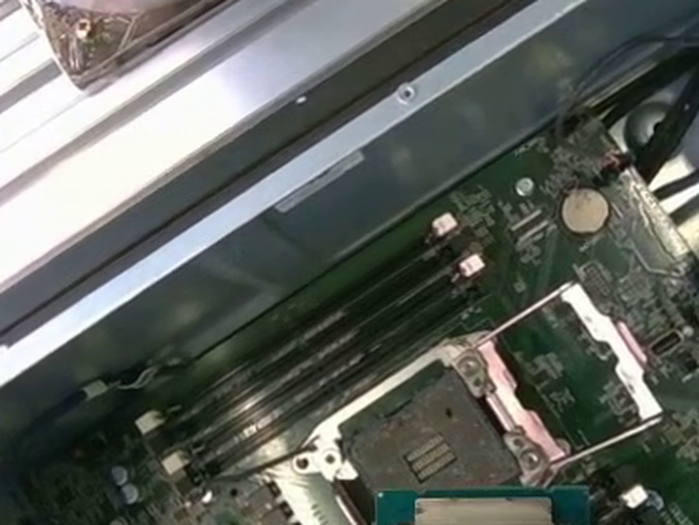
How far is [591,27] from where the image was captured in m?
0.215

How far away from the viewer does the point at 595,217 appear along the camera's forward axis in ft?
1.024

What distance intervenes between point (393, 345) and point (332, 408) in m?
0.037

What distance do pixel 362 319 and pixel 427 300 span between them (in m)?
0.029

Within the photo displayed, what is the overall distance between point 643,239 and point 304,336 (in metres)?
0.152

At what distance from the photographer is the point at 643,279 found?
1.021ft

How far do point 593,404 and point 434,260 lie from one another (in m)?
0.091

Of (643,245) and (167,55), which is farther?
(167,55)

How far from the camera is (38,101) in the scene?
0.379 metres

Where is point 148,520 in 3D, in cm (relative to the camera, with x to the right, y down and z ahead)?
(-8.5, 11.0, 32.7)

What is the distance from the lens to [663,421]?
0.302 meters

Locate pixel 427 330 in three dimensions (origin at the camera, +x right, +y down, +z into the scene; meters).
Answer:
(0.033, 0.029, 0.319)

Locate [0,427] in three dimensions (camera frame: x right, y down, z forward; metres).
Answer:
(-0.116, 0.056, 0.264)

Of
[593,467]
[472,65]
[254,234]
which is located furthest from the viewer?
[593,467]

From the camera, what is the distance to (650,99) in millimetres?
336

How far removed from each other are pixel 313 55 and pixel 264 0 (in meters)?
0.037

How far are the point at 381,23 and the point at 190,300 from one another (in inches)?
6.69

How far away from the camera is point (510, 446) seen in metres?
0.307

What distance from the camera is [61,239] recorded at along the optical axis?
0.366 m

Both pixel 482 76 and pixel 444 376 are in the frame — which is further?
pixel 444 376

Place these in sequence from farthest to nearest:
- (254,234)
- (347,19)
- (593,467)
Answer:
(347,19), (593,467), (254,234)

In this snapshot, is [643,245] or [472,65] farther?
[643,245]

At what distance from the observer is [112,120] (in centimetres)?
37.3
